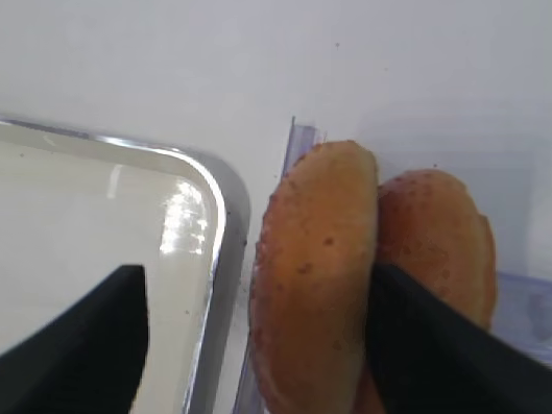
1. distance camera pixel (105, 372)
I'd estimate 9.2 cm.
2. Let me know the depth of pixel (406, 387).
I'd estimate 9.9 cm.
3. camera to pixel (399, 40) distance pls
It's roughly 22.8 cm from the lens.
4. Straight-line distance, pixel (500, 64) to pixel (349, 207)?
That's roughly 14.3 cm.
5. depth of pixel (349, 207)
12.3 cm.
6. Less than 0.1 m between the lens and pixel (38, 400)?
yes
